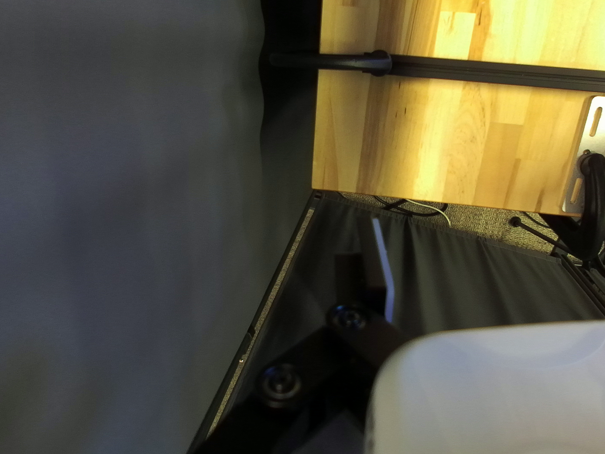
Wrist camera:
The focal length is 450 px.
the surface at (x=490, y=234) camera depth:
47 in
d(the surface at (x=331, y=403), the surface at (x=134, y=98)):
13 in
deeper object, the surface at (x=116, y=311) vs the surface at (x=560, y=71):
the surface at (x=560, y=71)
the surface at (x=134, y=98) rearward offset from the surface at (x=363, y=357):
11 in
